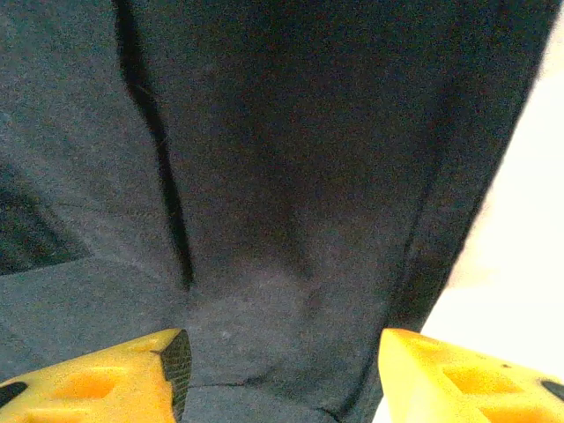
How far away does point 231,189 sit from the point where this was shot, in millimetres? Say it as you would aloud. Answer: Ninety-three millimetres
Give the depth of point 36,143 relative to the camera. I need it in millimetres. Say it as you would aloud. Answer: One hundred one millimetres
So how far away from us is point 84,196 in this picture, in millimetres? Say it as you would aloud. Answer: One hundred eight millimetres
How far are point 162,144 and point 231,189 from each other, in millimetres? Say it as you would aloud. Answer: Twenty-one millimetres
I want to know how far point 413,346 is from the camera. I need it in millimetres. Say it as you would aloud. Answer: Seventy-eight millimetres
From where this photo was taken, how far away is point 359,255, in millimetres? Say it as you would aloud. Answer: Ninety-eight millimetres
